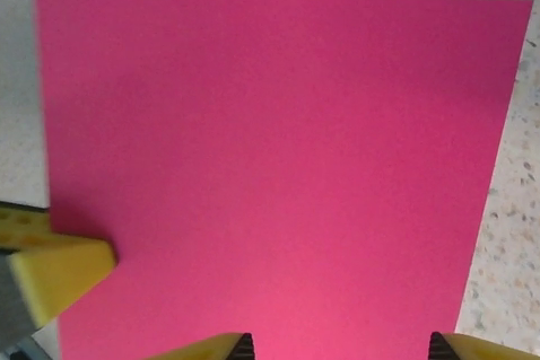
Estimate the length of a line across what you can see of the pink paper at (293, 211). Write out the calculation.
Actual span ≈ 17.7 cm
Endpoints: (51, 189), (476, 228)
Apparent span = sqrt((476 - 51)^2 + (228 - 189)^2) = 427 px
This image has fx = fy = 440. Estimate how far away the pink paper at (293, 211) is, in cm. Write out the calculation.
Depth = focal length * actual span / apparent span = 440 * 17.7 / 427 = 18.2 cm
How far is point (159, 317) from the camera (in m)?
0.210
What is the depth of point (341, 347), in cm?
20.1
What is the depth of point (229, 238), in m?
0.199
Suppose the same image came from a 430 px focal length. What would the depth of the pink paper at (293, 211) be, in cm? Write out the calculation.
Depth = focal length * actual span / apparent span = 430 * 17.7 / 427 = 17.8 cm
